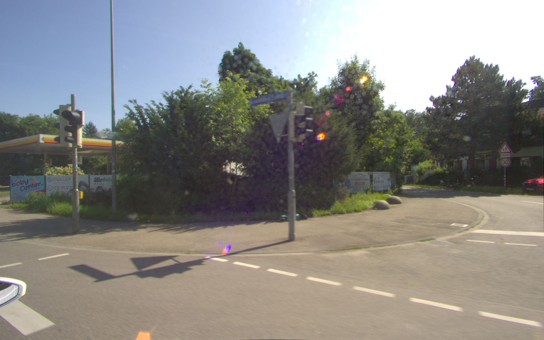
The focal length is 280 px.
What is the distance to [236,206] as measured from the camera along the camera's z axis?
451 inches

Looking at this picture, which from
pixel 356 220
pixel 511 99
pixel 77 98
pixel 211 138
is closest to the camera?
pixel 77 98

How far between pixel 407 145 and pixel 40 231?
19990 mm

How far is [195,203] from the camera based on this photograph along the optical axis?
10597mm

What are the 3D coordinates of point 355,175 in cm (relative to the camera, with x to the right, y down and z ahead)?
(535, 4, 1796)

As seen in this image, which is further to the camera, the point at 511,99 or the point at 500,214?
the point at 511,99

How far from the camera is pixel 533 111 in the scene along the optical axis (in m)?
23.5

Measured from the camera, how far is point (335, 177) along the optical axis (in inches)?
486

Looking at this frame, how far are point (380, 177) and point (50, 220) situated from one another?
1702 centimetres

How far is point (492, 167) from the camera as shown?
2766 centimetres

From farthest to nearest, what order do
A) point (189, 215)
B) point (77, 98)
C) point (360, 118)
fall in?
point (360, 118)
point (189, 215)
point (77, 98)

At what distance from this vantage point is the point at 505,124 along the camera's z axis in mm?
22637

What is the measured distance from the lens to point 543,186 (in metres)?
17.6

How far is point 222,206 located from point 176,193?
6.12 feet

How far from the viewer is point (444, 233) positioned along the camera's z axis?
7.27 m

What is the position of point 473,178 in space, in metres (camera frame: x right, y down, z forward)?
(18.79, 0.25, 26.04)

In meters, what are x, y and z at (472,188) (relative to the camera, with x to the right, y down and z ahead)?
(15.61, 1.00, 21.67)

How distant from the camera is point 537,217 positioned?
9236mm

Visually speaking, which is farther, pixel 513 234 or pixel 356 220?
pixel 356 220

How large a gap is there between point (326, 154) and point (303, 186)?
166 cm

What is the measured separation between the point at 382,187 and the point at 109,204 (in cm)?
1577

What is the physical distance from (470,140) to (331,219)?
19.9 m

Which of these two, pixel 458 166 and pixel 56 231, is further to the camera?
pixel 458 166
